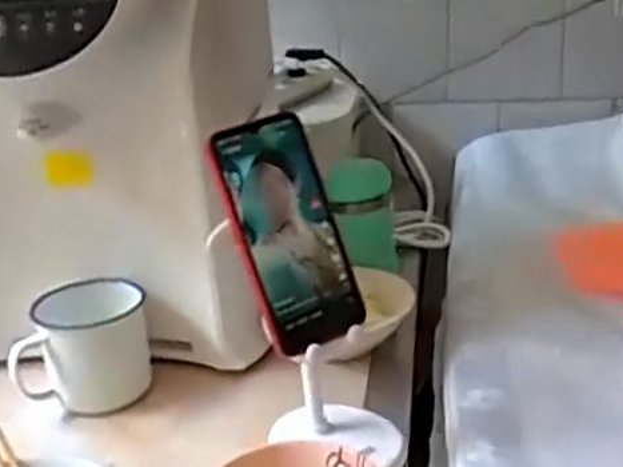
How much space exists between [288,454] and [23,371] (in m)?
0.29

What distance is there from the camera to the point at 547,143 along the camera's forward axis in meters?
1.08

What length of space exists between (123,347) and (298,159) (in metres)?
0.26

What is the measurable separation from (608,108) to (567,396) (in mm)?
562

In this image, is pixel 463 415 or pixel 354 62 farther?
pixel 354 62

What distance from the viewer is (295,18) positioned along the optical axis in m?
1.23

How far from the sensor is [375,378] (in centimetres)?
72.9

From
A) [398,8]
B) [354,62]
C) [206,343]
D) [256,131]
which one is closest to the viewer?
[256,131]

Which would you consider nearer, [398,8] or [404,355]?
[404,355]

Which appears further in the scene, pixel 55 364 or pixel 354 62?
pixel 354 62

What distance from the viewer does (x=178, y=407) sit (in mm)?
775

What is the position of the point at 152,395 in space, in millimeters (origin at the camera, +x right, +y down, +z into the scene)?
(-146, 149, 770)

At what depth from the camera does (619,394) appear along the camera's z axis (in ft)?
2.20

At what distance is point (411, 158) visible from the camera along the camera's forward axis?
1016mm

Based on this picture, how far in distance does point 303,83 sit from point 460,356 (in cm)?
41.9

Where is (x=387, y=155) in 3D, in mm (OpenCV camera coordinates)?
(92, -94, 1020)

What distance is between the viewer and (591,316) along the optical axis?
768 millimetres

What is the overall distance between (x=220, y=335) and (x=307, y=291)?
0.17 m

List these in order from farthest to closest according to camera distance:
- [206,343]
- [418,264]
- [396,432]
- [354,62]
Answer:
[354,62]
[418,264]
[206,343]
[396,432]

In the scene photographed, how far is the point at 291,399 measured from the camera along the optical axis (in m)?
0.76

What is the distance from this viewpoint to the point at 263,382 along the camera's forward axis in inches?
29.90

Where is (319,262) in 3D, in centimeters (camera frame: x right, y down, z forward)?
(0.6, 2.0, 59.2)

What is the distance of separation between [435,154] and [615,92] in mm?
281
